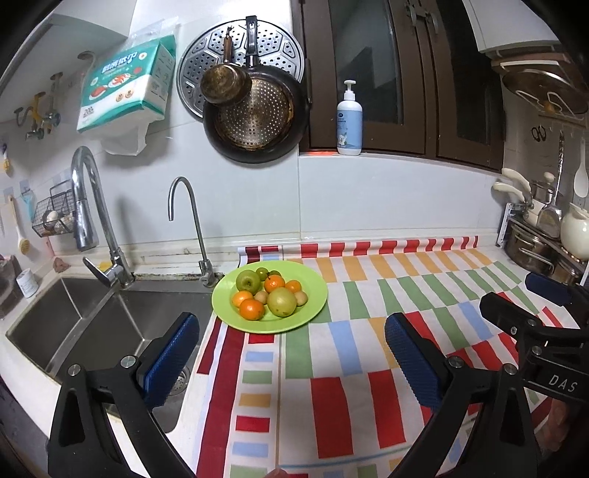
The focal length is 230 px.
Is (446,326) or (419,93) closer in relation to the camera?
(446,326)

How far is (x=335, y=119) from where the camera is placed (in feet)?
1.631

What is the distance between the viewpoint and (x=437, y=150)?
522 mm

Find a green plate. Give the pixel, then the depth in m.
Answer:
(317, 294), 0.416 m

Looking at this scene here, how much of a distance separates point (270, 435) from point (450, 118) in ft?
2.750

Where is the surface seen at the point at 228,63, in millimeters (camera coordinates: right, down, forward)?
(-118, -345, 300)

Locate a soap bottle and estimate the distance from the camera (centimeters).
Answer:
[349,121], 44.5 centimeters

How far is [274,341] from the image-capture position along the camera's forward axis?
0.336 metres

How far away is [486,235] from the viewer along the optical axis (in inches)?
22.04

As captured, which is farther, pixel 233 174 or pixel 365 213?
pixel 365 213

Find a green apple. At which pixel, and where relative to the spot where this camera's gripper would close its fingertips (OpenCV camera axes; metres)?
(247, 280), offset (-0.083, 0.023, 0.288)

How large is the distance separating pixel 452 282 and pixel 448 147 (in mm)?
407

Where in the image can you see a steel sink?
[74, 324]

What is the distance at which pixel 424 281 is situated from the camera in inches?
17.64

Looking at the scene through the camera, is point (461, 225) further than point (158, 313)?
Yes

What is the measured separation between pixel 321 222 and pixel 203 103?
40.7cm

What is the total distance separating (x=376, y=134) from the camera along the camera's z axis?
51.4cm

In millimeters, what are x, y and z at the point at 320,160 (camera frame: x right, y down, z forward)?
(64, -204, 483)

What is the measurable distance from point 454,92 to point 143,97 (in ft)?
2.682

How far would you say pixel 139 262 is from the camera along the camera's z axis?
57.2cm

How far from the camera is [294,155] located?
0.477 m

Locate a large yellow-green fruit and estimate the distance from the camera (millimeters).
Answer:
[282,302], 363 millimeters
